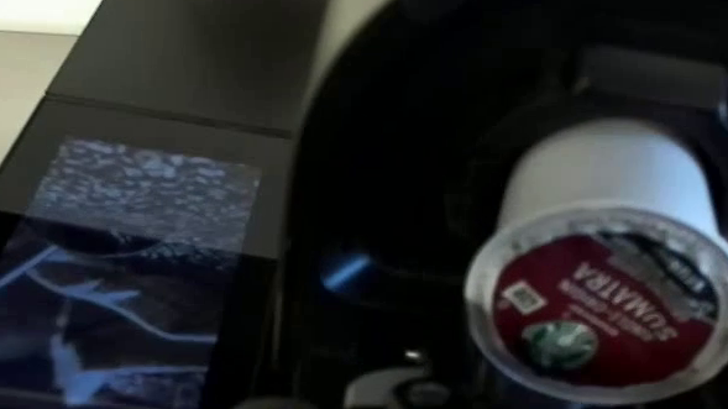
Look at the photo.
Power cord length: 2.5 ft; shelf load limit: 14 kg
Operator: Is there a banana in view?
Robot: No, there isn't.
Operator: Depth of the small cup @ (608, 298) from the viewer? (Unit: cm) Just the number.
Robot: 14.0
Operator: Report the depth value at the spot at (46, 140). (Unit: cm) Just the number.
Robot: 26.2
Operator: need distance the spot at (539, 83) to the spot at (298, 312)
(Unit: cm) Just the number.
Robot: 7.4
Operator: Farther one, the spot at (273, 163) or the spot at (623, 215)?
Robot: spot at (273, 163)
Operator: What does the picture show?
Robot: A blurry close-up of a white coffee pod with a dark red lid against a black machine, with a glossy dark panel showing a pale pattern on the left.
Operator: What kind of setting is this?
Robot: At a black coffee machine, indoors.
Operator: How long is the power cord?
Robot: The power cord is 2.5 ft long.
